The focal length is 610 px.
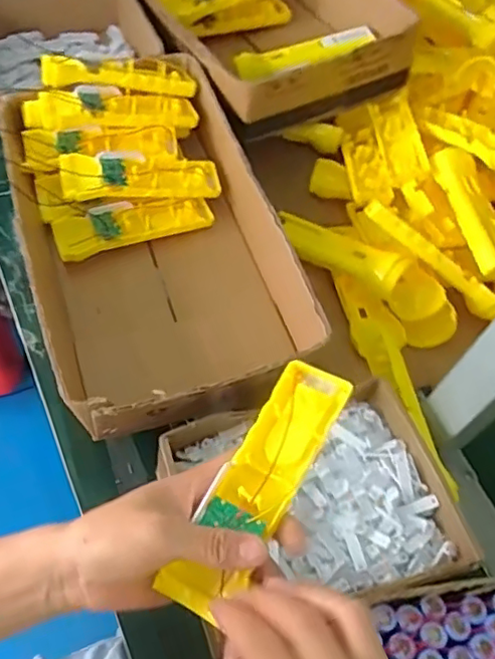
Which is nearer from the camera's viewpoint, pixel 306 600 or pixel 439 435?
pixel 306 600

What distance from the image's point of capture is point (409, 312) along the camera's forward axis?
61.8 cm

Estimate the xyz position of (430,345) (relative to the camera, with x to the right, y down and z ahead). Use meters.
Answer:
(0.178, 0.020, 0.619)

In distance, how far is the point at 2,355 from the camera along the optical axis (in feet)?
4.20

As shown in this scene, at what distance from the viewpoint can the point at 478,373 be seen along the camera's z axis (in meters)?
0.46

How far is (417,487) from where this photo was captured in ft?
1.60

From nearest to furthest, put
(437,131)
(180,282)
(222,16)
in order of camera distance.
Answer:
(180,282) < (437,131) < (222,16)

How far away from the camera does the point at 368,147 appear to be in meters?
0.74

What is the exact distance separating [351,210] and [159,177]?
0.21 m

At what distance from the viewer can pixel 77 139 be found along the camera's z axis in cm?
65.9

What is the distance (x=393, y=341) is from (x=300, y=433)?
0.813ft

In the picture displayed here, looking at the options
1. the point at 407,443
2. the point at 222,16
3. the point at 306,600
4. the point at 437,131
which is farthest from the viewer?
the point at 222,16

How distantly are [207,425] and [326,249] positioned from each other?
256 mm

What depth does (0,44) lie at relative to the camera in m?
0.81

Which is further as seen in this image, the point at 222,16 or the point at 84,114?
the point at 222,16

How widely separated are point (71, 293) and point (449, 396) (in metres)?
0.38

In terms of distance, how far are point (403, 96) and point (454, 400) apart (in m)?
0.43

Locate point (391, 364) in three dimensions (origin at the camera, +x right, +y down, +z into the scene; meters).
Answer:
(0.128, 0.035, 0.561)

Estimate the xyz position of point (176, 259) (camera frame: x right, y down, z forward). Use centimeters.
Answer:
(-7.6, -6.9, 64.3)

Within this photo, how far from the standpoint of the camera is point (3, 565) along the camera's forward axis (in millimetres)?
332

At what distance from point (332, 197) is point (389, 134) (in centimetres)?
9.0

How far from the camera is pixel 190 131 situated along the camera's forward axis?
0.71 metres

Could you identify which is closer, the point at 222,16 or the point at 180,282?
the point at 180,282
